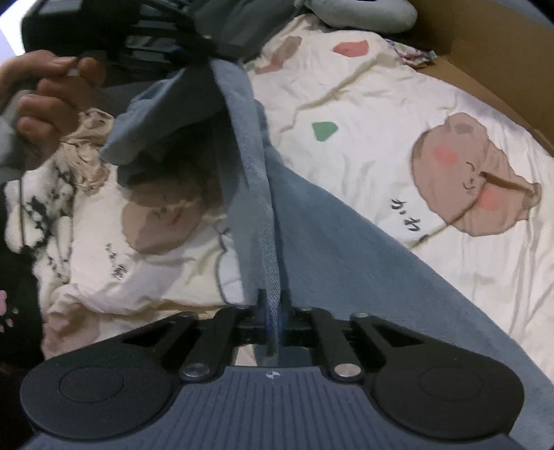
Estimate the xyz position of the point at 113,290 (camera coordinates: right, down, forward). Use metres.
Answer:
(-0.237, 0.082, 0.319)

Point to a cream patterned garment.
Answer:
[69,173]

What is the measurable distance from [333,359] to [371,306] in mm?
174

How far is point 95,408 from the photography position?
3.4 cm

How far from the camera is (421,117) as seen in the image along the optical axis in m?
0.315

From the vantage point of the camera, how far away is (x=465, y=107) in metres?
0.299

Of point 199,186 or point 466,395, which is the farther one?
point 199,186

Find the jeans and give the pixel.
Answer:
[332,249]

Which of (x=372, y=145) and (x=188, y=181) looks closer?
(x=372, y=145)

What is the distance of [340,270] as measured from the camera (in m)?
0.242

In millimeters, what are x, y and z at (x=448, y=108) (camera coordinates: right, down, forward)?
(281, -205, 309)

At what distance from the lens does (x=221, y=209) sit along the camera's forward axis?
0.329m

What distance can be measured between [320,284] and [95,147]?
619mm

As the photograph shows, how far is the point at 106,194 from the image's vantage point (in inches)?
18.00

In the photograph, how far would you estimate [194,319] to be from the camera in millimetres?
83

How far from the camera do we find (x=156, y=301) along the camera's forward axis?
28.2 cm

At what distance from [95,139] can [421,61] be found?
81.0cm

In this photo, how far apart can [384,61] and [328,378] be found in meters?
0.555

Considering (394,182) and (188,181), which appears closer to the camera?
(394,182)
